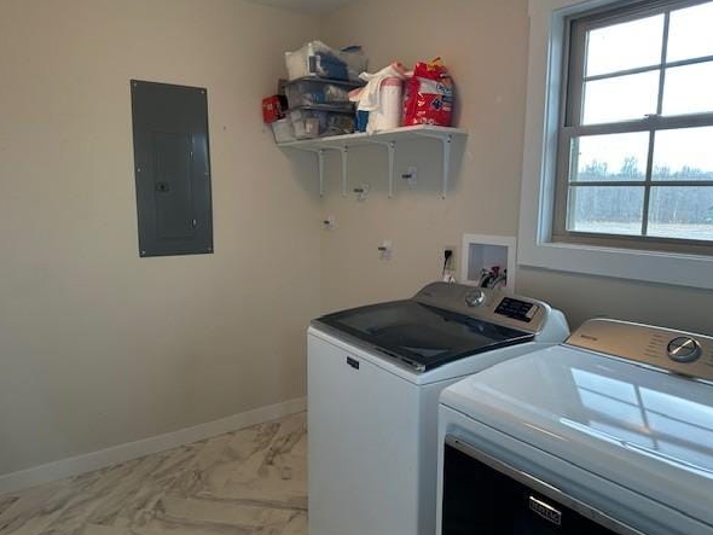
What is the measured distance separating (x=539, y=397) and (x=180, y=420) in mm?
2210

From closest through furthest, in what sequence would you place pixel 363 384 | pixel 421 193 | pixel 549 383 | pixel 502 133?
pixel 549 383
pixel 363 384
pixel 502 133
pixel 421 193

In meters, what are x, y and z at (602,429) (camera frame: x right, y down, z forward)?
(0.49, 0.32, 1.03)

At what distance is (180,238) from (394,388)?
1657 mm

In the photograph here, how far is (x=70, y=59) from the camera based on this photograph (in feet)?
7.59

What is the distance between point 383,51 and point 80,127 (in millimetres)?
1466

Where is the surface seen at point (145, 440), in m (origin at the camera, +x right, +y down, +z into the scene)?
(-1.11, 0.91, 2.73)

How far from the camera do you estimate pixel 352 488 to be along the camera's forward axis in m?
1.70

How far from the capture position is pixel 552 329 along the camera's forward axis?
1.66 m

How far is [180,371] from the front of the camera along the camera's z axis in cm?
280

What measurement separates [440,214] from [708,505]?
162 cm

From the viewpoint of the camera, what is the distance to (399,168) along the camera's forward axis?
2503 mm

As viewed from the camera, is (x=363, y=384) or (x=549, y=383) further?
(x=363, y=384)

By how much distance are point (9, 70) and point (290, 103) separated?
47.4 inches

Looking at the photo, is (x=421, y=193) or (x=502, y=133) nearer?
(x=502, y=133)

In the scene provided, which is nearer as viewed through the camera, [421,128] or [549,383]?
[549,383]

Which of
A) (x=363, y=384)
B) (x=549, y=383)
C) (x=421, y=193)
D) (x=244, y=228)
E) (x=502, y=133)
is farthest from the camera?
(x=244, y=228)

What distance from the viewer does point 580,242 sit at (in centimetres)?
186

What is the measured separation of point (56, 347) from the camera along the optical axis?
95.9 inches

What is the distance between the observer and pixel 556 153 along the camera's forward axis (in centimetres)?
190

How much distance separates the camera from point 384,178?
8.55 feet

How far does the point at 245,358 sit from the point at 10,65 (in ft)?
5.88

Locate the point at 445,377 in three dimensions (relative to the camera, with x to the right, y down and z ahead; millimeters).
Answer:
(247, 305, 1440)
